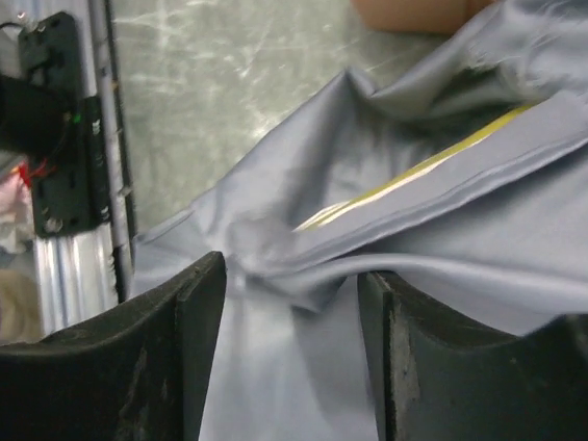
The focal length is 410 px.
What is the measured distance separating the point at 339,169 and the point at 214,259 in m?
0.155

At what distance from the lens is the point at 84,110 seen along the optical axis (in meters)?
0.359

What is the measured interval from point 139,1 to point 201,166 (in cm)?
15.8

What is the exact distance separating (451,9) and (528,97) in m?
0.094

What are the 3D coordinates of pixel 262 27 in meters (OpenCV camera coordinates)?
(-0.023, -0.142, 0.298)

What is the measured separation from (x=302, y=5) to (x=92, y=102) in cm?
20.1

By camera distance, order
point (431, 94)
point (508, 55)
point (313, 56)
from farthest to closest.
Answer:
point (313, 56) → point (431, 94) → point (508, 55)

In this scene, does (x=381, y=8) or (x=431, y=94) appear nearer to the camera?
(x=431, y=94)

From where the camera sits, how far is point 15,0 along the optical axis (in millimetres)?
396

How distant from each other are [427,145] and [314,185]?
0.252ft

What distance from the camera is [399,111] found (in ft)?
0.727

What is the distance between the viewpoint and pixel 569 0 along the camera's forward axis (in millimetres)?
147

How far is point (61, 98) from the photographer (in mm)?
354

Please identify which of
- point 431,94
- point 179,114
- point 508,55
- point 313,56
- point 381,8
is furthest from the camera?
point 179,114

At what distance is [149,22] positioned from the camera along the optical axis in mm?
339

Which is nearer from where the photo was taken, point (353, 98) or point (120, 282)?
point (353, 98)

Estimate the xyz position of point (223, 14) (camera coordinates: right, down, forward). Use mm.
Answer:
(-54, -159, 311)

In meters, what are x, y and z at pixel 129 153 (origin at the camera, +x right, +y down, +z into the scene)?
(-0.138, -0.056, 0.346)

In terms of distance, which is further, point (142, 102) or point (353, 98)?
point (142, 102)

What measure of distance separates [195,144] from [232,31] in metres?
0.090

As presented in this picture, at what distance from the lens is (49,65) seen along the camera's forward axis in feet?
1.219

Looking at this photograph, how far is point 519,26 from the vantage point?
6.04 inches

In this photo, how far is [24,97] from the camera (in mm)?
316
